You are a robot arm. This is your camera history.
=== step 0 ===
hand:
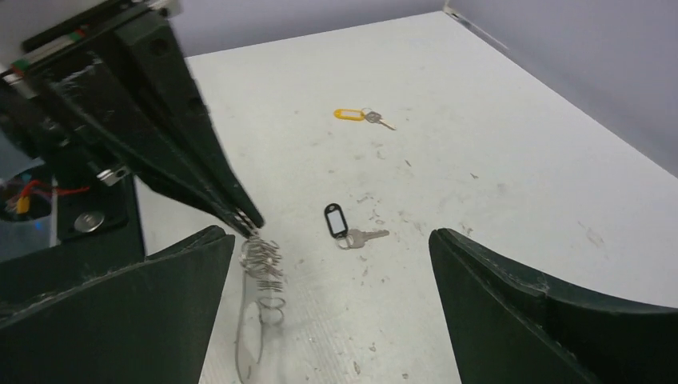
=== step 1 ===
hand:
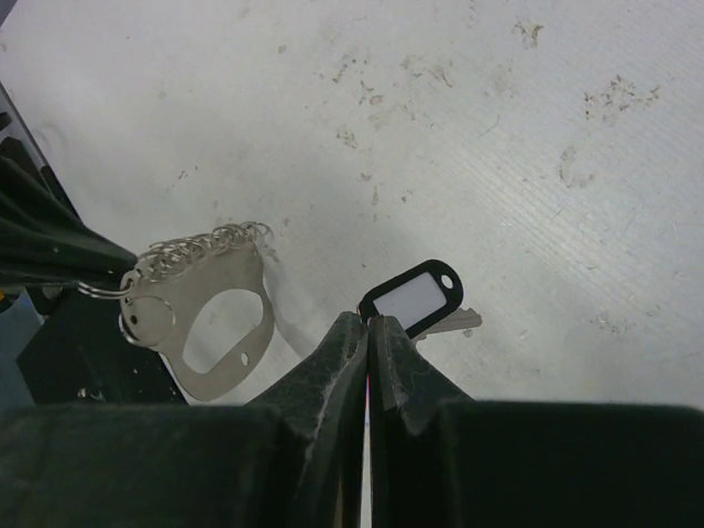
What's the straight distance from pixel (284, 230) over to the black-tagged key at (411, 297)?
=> 7.9 inches
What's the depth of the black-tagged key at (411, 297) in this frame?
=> 6.5 inches
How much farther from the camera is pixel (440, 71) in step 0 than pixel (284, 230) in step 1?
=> 11.7 inches
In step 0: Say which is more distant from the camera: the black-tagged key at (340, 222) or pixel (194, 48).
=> pixel (194, 48)
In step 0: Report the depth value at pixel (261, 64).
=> 24.9 inches
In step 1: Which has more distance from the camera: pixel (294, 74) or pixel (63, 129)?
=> pixel (63, 129)
